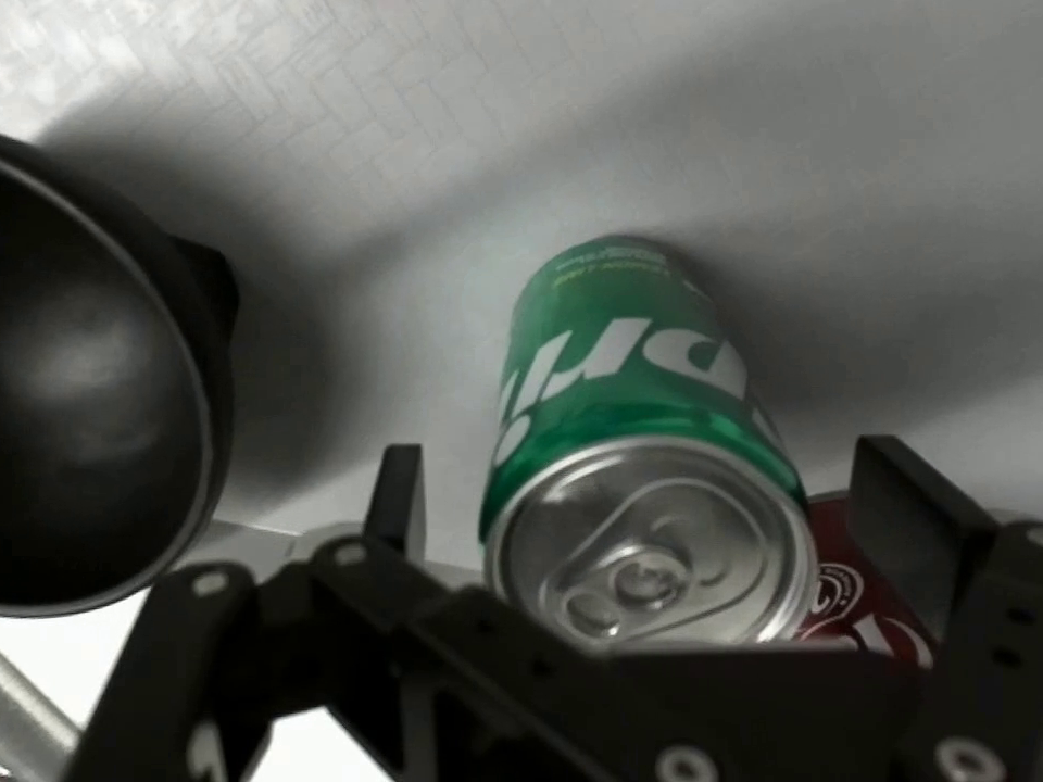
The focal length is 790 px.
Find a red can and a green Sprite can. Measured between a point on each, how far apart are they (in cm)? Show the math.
Red can: at (859, 617), depth ≈ 19.5 cm
Green Sprite can: at (648, 541), depth ≈ 13.1 cm
Offset in the image plane ≈ 7.2 cm
Depth offset = 19.5 − 13.1 = 6.4 cm
Total distance = √(offset in the image plane² + depth offset²) = √(7.2² + 6.4²) = 9.6 cm
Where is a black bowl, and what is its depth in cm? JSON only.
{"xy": [10, 322], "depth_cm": 21.6}
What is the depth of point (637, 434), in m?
0.124
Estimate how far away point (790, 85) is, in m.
0.193
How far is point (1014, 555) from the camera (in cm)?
10.7
